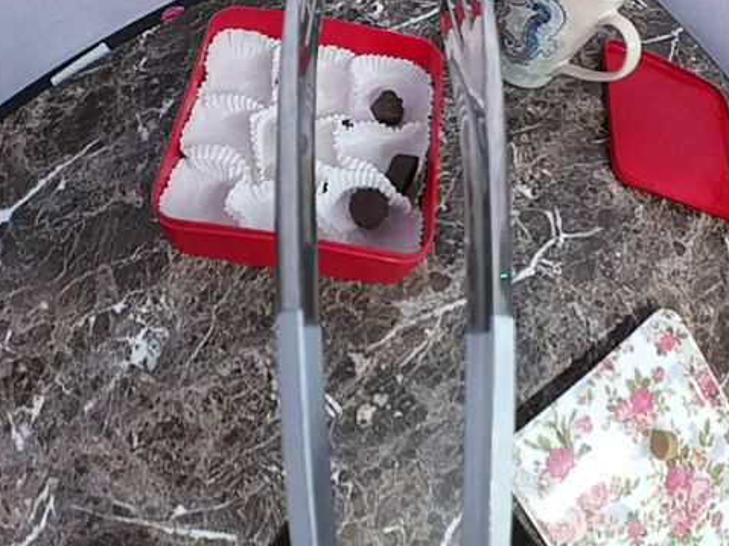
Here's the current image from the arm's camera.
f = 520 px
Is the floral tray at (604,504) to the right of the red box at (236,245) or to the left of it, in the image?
right
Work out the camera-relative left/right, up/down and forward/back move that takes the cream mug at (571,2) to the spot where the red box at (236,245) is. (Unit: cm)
23.6 to the left, 18.5 down, 1.9 back
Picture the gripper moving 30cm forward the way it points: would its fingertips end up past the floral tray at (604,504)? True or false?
True
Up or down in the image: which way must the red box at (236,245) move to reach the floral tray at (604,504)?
down
